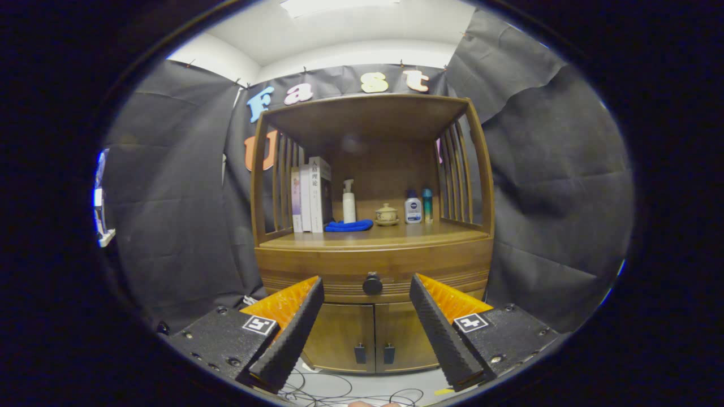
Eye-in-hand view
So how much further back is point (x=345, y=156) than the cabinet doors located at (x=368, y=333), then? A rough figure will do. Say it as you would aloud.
thirty-six centimetres
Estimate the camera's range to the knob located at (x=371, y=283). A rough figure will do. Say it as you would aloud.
twenty-nine centimetres
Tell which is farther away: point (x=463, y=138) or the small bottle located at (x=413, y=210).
the small bottle located at (x=413, y=210)
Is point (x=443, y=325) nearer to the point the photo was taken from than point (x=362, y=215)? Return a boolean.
true
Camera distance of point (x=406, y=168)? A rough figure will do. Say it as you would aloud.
sixty-nine centimetres
